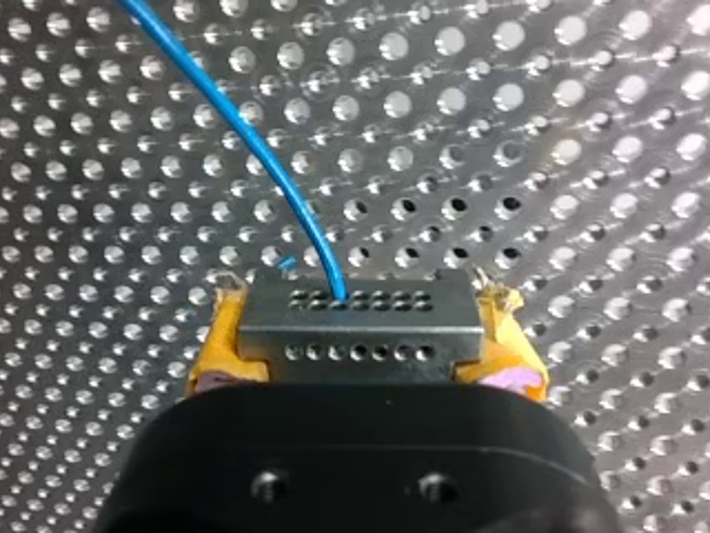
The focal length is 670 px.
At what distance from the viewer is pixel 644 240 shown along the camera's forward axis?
24.1cm

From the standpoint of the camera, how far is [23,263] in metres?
0.33

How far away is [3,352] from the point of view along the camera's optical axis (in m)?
0.36

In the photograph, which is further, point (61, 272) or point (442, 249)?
point (61, 272)

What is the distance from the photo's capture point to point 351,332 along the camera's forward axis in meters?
0.12

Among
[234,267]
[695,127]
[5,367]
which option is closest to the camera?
[695,127]

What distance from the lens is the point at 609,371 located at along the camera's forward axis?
0.861 ft

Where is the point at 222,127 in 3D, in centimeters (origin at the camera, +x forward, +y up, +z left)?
(27.5, 5.7, 5.4)

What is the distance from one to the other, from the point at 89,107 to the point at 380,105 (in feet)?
0.42

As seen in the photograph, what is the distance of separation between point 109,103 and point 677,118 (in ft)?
0.73

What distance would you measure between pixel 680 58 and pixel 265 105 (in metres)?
0.15

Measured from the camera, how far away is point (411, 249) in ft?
0.90

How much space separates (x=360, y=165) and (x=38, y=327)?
199 mm

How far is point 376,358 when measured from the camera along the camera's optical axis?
0.386 ft

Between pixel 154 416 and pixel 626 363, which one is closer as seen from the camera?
pixel 626 363

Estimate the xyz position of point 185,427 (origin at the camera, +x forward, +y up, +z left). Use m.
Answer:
(0.083, -0.020, 0.021)

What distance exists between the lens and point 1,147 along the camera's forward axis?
1.030 feet

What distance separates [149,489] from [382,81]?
200 mm

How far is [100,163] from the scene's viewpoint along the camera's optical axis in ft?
0.98

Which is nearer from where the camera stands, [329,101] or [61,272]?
[329,101]

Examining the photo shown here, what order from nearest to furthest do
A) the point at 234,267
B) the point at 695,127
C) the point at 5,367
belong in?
the point at 695,127, the point at 234,267, the point at 5,367

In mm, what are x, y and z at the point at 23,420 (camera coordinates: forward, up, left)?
(379, -87, 187)

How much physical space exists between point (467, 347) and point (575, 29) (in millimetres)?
152
